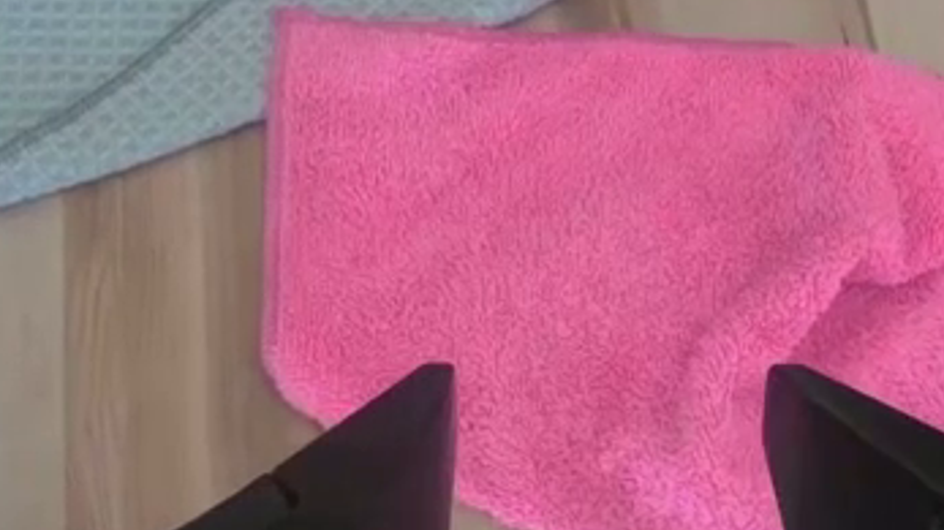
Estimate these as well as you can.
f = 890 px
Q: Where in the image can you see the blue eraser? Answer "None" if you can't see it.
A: None
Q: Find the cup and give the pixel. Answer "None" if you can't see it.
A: None
